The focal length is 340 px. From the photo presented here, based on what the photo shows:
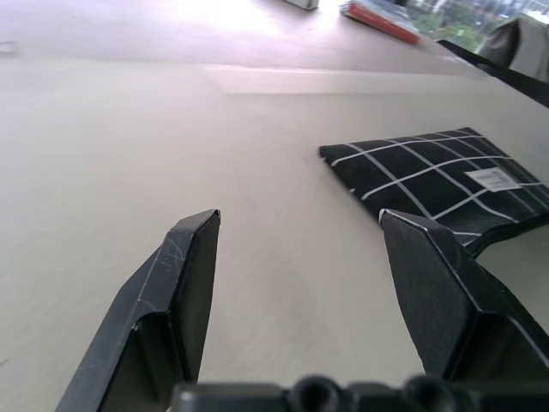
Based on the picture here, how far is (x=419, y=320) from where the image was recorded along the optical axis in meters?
0.08

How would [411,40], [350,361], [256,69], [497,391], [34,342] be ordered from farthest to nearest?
[411,40] > [256,69] > [350,361] > [34,342] > [497,391]

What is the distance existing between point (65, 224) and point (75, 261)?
2.0cm

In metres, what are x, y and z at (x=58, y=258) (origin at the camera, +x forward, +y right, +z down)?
(0.140, -0.089, 0.021)

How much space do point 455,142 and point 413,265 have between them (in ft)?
0.82

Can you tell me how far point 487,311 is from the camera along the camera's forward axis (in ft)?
0.20

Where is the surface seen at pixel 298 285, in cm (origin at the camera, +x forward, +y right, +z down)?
(16.2, 1.3, 3.7)

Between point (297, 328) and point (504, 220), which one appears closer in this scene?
point (297, 328)

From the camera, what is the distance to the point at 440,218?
0.20 meters

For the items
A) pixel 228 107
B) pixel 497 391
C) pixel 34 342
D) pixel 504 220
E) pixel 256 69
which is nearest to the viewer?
pixel 497 391

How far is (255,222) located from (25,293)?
0.10 meters

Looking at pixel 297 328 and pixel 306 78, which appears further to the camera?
pixel 306 78

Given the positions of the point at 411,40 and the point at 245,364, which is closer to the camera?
the point at 245,364

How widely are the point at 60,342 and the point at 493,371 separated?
13.1cm

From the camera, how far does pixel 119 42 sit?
0.28 m

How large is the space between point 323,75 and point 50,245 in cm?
31.3

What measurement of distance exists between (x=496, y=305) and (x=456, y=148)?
0.25 meters

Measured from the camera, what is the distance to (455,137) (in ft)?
0.97

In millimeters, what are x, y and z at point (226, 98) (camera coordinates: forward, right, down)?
(265, -35, -86)

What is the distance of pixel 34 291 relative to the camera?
0.421 ft

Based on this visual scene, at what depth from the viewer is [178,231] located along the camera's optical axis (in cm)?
7.7

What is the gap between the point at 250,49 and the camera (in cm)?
35.9

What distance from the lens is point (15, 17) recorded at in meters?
0.26
